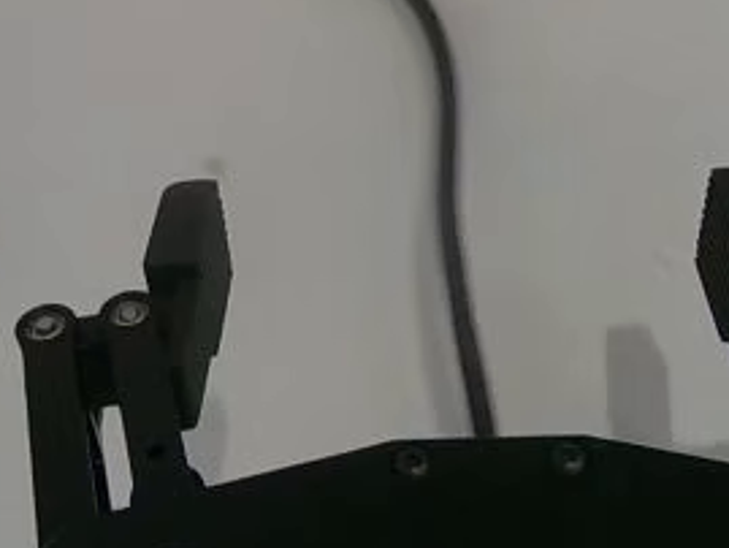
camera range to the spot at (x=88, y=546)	10.8 cm
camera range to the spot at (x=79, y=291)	32.0 cm
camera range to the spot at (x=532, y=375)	26.6 cm
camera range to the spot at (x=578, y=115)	29.1 cm
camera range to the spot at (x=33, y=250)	33.4 cm
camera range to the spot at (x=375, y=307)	28.8 cm
